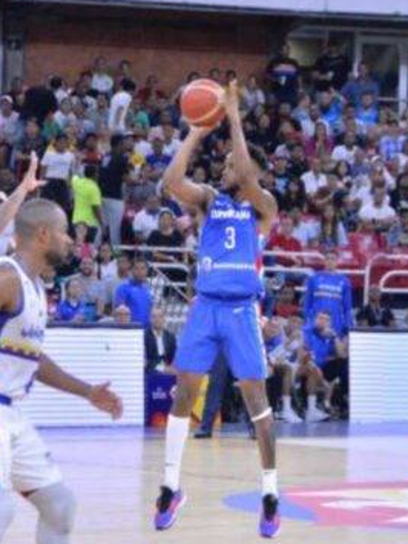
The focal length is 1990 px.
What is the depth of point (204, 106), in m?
12.83
